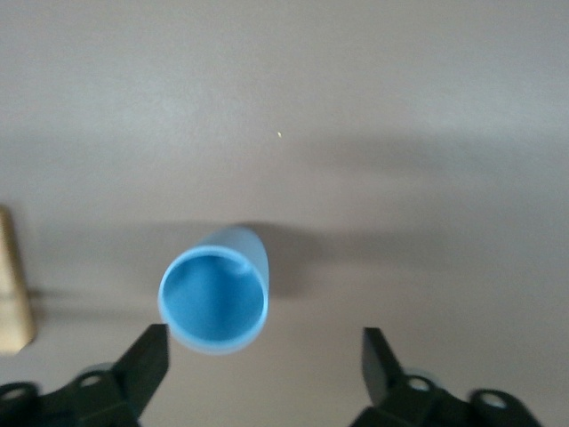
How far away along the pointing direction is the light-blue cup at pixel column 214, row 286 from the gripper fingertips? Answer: approximately 6.1 inches
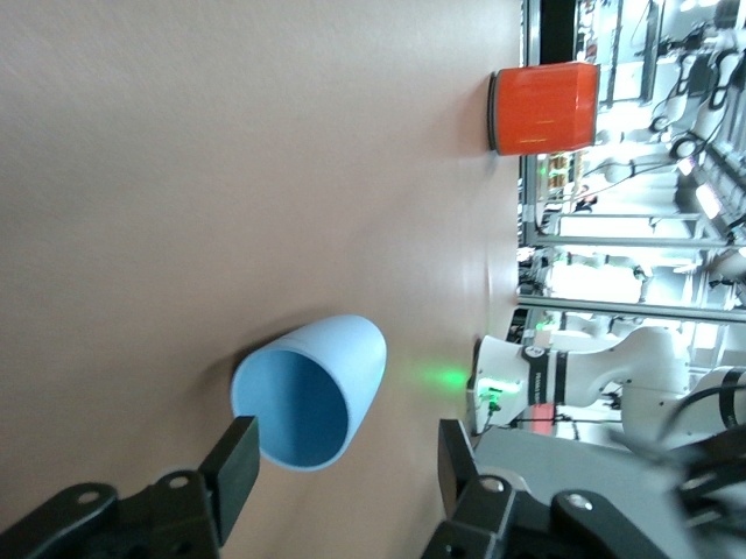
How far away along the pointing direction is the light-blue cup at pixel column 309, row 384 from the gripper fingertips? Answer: approximately 6.1 inches
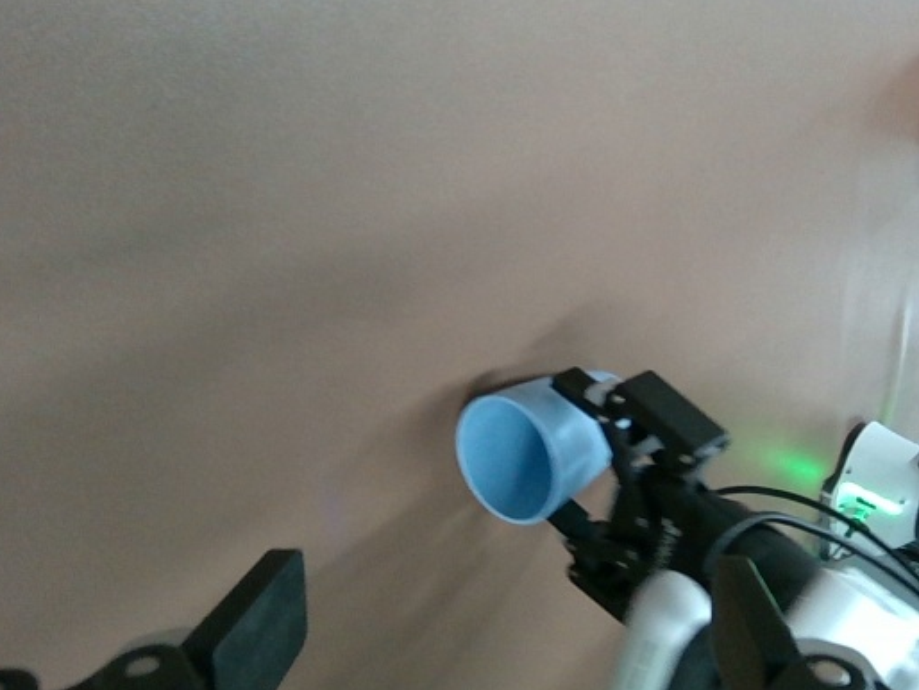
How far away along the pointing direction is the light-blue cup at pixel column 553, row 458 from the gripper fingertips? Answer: approximately 8.7 inches
